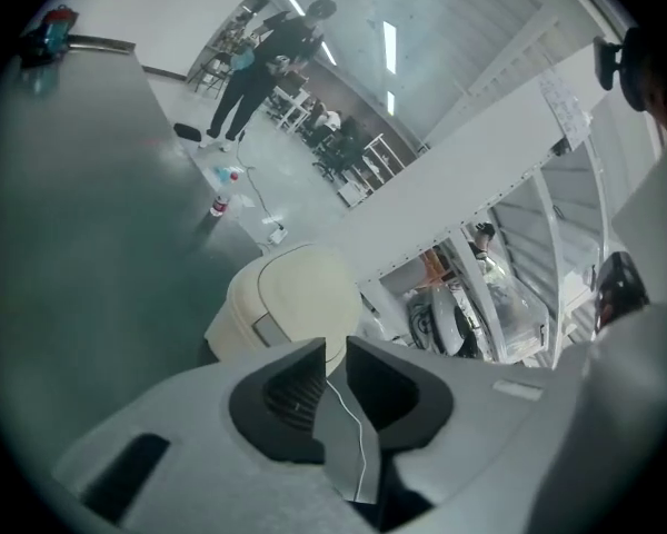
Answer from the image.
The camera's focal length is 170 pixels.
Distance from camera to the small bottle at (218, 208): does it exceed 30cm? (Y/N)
Y
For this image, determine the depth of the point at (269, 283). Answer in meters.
The point at (269, 283) sits about 0.237m away.
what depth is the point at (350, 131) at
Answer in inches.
The depth is 162.1in.
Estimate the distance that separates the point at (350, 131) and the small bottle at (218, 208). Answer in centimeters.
Roughly 522.0cm.
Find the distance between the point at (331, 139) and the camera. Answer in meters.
About 4.251m from the camera.
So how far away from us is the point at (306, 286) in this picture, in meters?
It's about 0.288m away.
